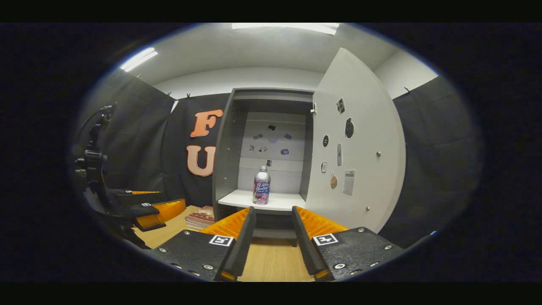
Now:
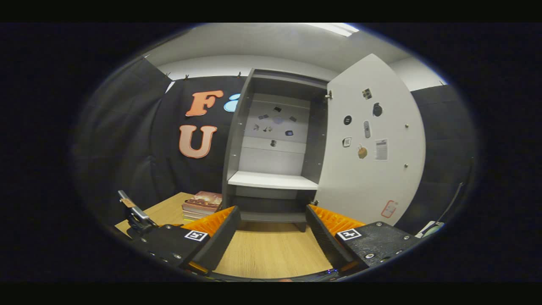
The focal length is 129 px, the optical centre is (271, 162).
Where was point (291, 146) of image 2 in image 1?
[287, 165]
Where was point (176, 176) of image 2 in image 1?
[187, 191]
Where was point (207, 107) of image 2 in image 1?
[209, 128]
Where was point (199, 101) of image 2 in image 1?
[201, 121]
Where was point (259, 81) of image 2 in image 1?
[243, 102]
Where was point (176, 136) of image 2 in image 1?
[184, 155]
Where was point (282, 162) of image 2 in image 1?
[279, 181]
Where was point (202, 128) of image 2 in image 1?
[206, 149]
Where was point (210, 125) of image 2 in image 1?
[213, 145]
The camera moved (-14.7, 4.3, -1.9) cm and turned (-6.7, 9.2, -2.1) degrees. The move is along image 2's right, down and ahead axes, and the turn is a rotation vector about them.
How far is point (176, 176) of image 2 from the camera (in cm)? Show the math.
In image 1: (187, 191)
Lens distortion: too large to triangulate
Estimated depth ~ 94.1 cm
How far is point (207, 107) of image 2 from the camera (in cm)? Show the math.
In image 1: (209, 128)
Lens distortion: too large to triangulate
Estimated depth ~ 89.1 cm
